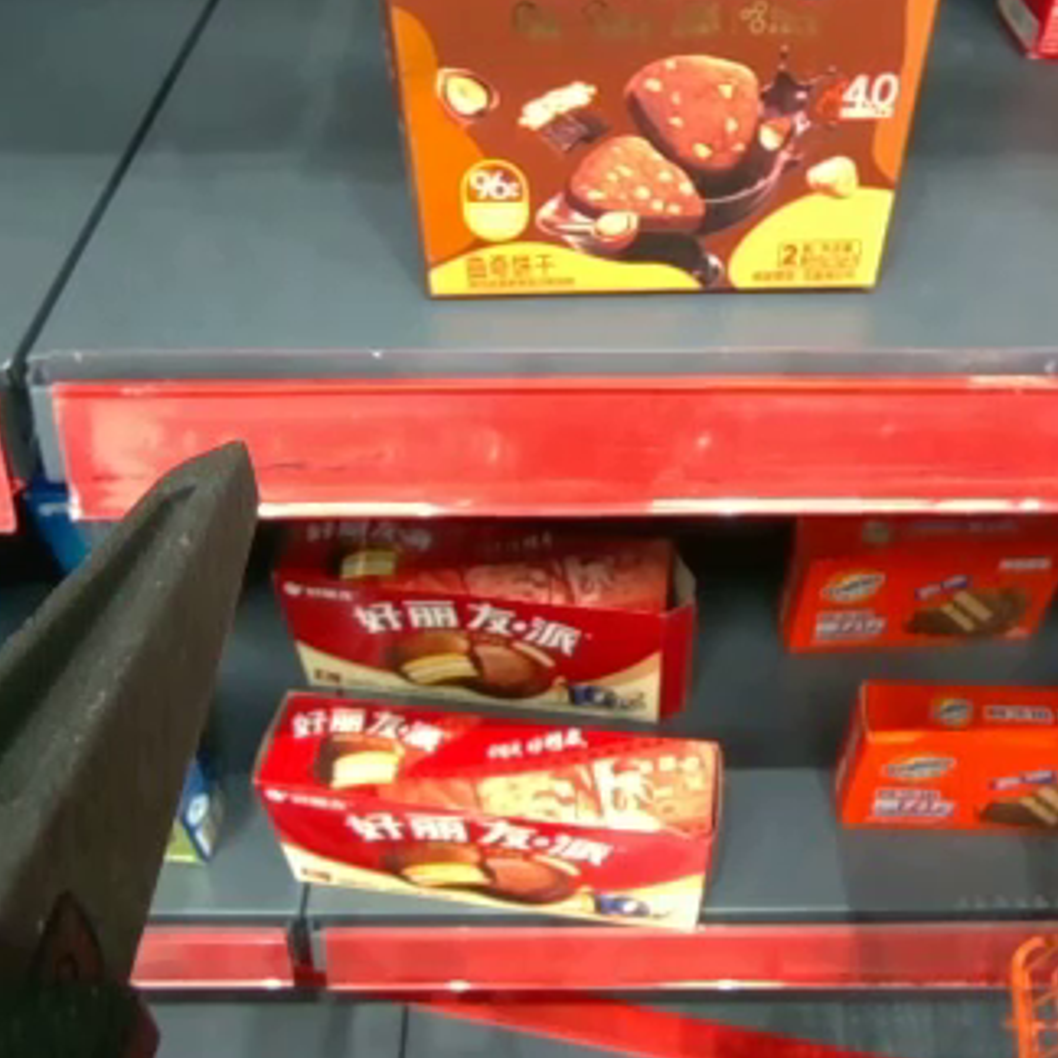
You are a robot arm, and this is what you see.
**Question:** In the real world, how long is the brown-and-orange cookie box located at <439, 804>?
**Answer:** 22.0 centimetres

